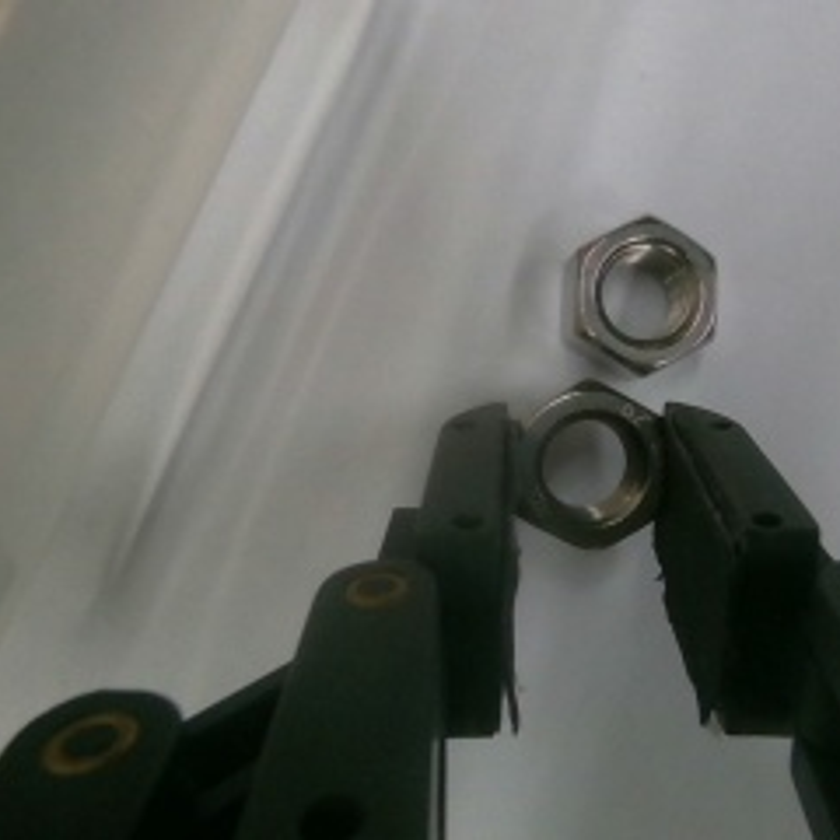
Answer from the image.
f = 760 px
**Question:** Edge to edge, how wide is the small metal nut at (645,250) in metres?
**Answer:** 0.021

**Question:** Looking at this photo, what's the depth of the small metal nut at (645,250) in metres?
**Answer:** 0.113

